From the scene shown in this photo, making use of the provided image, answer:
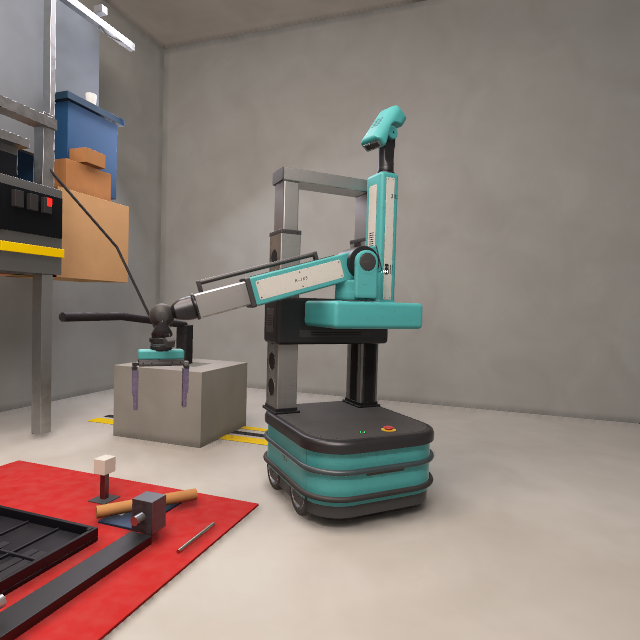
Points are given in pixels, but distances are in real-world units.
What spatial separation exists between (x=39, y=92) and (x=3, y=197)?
3.256 ft

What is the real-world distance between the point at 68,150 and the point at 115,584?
7.762ft

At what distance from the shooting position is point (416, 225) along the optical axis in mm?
3330

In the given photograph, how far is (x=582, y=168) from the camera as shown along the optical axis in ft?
9.785

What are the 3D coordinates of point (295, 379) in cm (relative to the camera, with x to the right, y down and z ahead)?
(-9.0, 21.9, 174.7)

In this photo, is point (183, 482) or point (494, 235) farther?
point (494, 235)

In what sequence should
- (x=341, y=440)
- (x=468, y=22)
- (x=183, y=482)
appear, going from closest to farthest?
(x=341, y=440) < (x=183, y=482) < (x=468, y=22)

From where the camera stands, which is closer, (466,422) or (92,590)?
(92,590)

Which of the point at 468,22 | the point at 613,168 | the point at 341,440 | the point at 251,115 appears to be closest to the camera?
the point at 341,440

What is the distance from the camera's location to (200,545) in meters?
1.282

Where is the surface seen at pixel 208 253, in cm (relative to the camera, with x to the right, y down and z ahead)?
(-91.5, -54.6, 389.2)

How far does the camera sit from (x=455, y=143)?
10.607 feet

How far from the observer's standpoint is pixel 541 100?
10.015 ft

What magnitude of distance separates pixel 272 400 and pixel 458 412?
1.733 m

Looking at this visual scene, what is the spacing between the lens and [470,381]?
322.9 cm

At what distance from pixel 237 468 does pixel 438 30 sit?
3131 mm

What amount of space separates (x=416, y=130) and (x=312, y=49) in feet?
3.428

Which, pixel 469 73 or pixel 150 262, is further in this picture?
pixel 150 262

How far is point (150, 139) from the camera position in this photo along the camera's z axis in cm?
388.5

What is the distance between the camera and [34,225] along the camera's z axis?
2.102 metres

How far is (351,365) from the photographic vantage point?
193.5 centimetres

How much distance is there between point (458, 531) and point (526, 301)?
206.5cm

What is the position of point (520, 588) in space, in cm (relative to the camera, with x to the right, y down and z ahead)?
(48.2, 64.6, 114.0)
